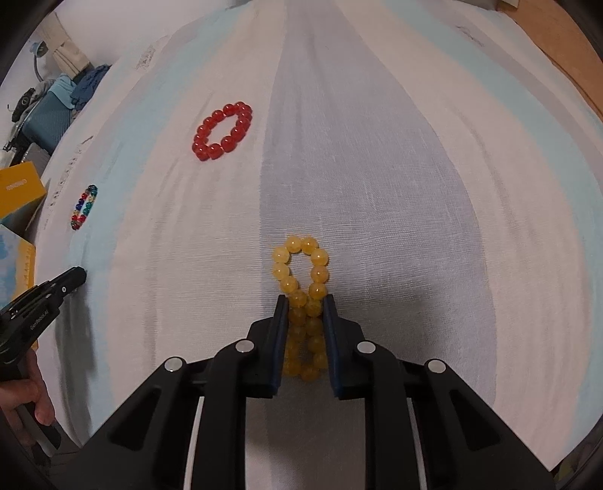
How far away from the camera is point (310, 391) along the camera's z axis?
0.111m

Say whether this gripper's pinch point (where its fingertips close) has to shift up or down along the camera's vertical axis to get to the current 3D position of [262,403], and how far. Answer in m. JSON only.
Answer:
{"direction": "down", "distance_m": 0.056}

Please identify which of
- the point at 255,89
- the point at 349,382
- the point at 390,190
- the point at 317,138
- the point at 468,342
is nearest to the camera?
the point at 349,382

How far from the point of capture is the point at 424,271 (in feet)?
0.414

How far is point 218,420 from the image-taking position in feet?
0.139

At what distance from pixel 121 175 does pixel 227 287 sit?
22.7 cm

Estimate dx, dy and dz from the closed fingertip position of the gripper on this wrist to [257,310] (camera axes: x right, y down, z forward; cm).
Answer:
(-3.1, 0.1, 0.1)

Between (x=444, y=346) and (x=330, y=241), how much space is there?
0.095 meters

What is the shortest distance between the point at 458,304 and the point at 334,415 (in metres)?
0.097

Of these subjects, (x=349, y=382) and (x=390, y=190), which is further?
(x=390, y=190)

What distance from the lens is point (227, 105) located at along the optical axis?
8.23 inches

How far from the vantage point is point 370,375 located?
6.3cm

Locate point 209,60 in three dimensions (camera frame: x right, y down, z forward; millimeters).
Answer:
(-195, -366, 317)

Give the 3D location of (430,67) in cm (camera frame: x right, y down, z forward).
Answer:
(16.9, -24.6, 21.7)

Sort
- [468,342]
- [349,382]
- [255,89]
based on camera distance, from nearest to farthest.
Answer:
[349,382] → [468,342] → [255,89]

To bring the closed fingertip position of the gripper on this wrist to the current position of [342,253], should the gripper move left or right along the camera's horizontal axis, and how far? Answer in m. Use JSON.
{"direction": "right", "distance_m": 0.019}

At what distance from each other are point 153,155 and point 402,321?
289mm

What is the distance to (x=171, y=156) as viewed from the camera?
0.657ft

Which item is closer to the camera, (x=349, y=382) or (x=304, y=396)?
(x=349, y=382)

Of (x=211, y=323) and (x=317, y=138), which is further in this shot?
(x=317, y=138)

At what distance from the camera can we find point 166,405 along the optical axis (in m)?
0.044

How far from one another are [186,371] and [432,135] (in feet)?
0.739

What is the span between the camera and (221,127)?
0.204 meters

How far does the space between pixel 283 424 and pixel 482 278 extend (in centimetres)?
15.2

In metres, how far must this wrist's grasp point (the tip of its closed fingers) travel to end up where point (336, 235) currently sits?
0.047

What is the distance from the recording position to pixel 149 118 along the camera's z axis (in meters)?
0.259

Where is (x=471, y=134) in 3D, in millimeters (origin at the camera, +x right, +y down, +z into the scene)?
(154, -104, 160)
